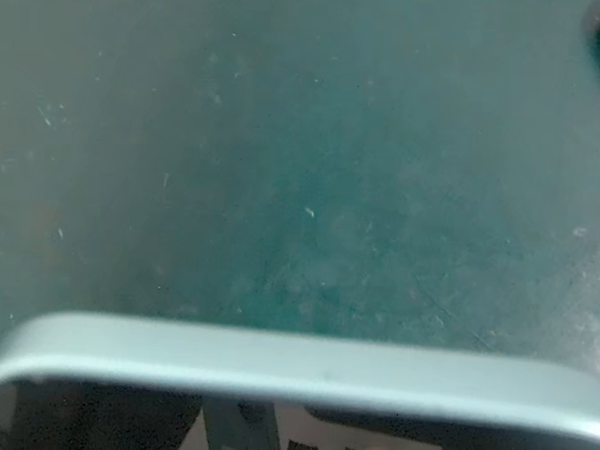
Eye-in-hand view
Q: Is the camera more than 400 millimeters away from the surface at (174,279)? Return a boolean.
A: false
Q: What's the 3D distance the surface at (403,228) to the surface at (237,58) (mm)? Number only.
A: 86
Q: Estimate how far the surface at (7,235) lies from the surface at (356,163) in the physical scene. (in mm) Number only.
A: 131
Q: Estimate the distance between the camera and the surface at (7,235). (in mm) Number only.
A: 219
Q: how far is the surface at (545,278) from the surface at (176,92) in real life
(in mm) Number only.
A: 149
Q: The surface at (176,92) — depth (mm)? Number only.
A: 223
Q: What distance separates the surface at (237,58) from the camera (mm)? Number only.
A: 223
